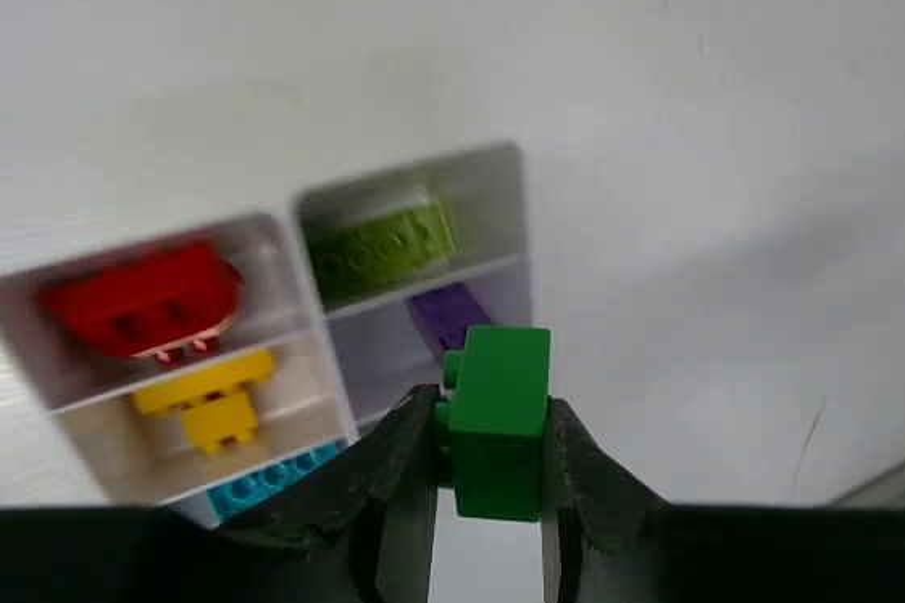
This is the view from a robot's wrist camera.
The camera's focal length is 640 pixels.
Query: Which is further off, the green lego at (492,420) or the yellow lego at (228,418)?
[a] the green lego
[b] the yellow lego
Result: b
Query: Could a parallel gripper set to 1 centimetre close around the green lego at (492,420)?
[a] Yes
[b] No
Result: b
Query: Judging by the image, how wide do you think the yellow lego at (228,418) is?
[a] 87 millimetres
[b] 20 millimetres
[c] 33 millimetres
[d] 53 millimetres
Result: b
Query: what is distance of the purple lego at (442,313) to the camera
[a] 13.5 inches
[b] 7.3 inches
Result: a
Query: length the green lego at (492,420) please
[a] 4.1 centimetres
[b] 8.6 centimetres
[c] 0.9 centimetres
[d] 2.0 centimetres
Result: a
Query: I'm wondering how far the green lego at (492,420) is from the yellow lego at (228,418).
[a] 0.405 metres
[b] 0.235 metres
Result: b
